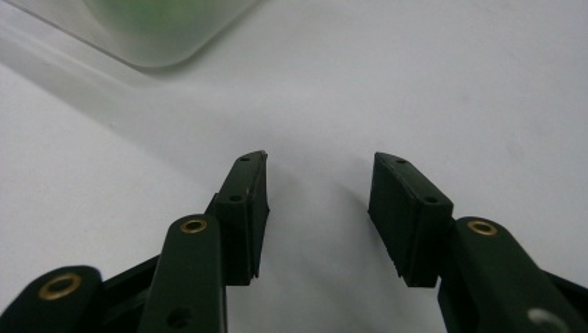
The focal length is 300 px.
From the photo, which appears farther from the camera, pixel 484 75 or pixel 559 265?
pixel 484 75

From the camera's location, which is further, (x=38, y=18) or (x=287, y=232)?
(x=38, y=18)

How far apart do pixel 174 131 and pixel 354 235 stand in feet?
0.274

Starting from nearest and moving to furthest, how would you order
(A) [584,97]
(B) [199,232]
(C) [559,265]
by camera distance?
1. (B) [199,232]
2. (C) [559,265]
3. (A) [584,97]

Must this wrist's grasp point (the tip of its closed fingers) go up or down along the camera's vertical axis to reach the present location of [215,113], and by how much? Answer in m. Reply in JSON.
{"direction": "up", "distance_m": 0.030}

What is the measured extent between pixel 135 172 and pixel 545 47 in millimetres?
215

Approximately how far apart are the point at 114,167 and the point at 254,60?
0.261 feet

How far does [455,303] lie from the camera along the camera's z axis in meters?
0.064

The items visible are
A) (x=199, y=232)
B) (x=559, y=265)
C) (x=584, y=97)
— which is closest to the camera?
(x=199, y=232)

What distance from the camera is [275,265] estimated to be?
10.0 centimetres

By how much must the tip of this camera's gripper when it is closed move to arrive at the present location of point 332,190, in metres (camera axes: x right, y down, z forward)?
(0.006, 0.003, 0.002)

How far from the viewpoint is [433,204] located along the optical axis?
0.066 metres

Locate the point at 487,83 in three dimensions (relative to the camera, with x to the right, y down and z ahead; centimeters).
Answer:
(9.6, -4.1, 14.7)

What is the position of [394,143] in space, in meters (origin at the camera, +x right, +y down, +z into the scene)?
(0.043, -0.010, 0.127)

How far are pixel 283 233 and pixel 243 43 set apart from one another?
0.334ft

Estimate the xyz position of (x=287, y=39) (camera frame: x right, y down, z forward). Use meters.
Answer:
(-0.003, -0.066, 0.158)

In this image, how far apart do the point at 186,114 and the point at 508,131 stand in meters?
0.142

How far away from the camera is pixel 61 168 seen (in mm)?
115

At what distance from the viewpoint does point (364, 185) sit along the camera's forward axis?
11.6 centimetres

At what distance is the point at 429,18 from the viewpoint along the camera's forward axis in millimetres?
172

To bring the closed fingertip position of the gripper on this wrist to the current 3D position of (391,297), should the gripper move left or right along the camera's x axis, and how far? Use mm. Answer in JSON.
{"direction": "right", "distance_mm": 23}

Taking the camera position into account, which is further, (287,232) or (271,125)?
(271,125)

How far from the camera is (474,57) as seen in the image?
6.17 inches

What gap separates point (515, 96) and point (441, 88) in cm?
3.5

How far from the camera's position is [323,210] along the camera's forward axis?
0.363 ft

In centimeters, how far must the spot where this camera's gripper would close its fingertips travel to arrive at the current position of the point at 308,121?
3.2

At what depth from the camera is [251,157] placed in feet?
0.300
